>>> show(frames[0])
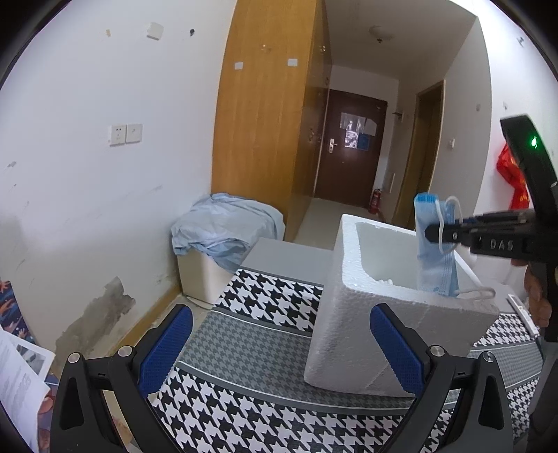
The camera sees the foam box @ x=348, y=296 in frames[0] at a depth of 0.15m.
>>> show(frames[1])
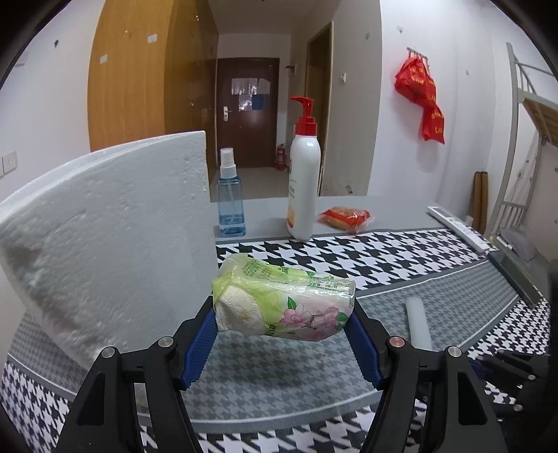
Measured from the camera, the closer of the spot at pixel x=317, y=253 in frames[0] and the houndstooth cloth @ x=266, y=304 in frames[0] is the houndstooth cloth @ x=266, y=304 in frames[0].
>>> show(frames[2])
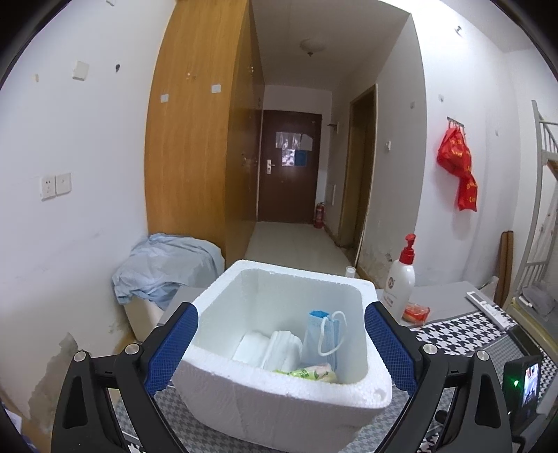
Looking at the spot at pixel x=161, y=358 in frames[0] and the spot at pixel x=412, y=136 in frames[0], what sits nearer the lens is the spot at pixel x=161, y=358 in frames[0].
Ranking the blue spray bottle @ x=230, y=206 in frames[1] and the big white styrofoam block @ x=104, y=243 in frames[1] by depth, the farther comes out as the blue spray bottle.
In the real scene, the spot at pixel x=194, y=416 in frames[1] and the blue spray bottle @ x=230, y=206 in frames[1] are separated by 0.26m, point to point.
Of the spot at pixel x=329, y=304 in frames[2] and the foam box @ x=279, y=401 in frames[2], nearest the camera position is the foam box @ x=279, y=401 in frames[2].
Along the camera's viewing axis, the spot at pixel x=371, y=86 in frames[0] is 2.77m out.
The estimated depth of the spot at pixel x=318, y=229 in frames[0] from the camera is 2.57m.
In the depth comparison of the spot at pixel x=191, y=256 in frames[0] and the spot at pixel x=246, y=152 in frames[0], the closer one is the spot at pixel x=191, y=256 in frames[0].
